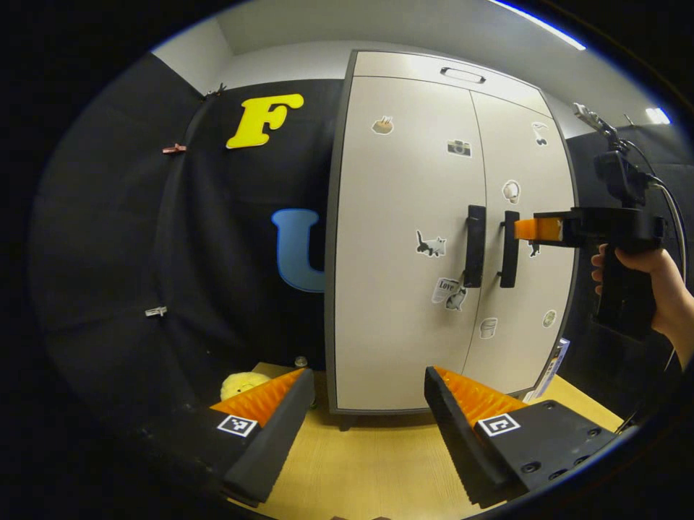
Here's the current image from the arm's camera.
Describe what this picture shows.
A fisheye view from a gripper shows an off-white two-door cabinet decorated with stickers on a wooden surface, with black fabric and big colorful letters behind it and a hand holding another gripper near the door handles.
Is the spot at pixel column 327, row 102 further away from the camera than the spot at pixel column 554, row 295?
Yes.
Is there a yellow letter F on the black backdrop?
Yes, there is.
